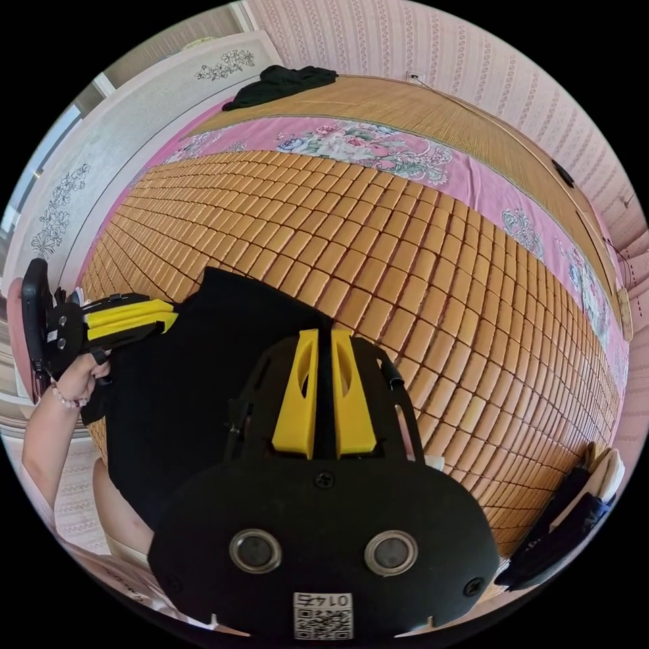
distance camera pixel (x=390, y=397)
2.9 inches

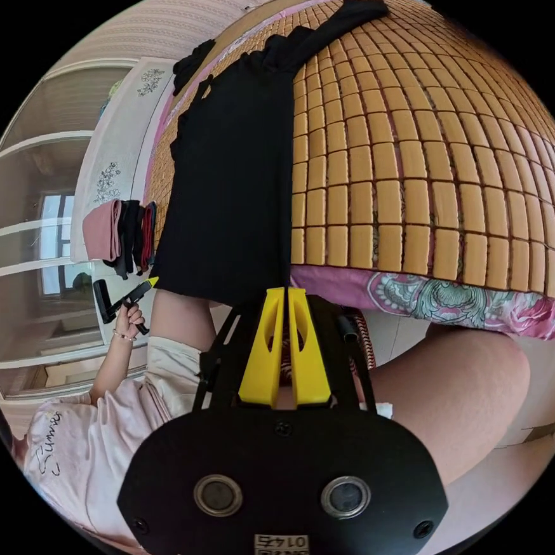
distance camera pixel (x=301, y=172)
6.6 inches

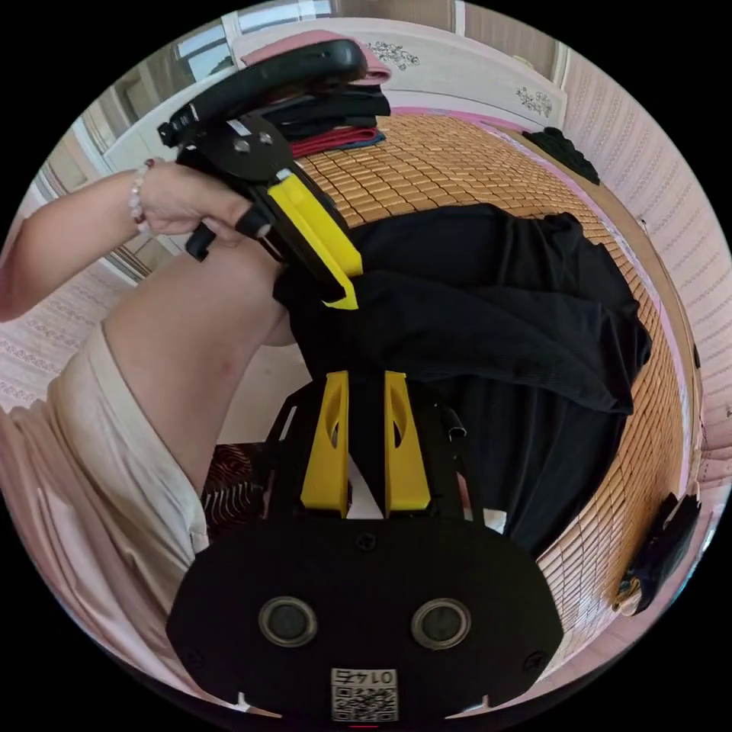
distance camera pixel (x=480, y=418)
6.4 inches

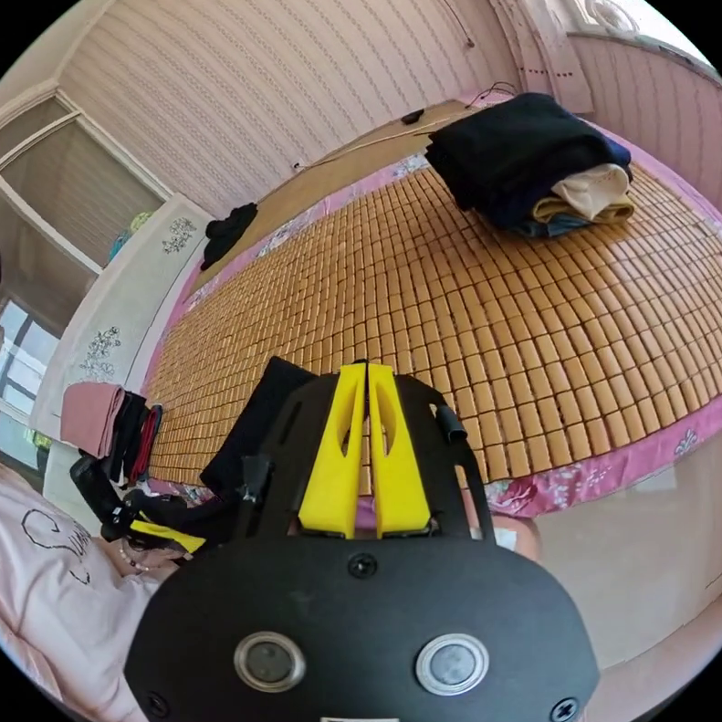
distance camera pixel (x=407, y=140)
32.1 inches

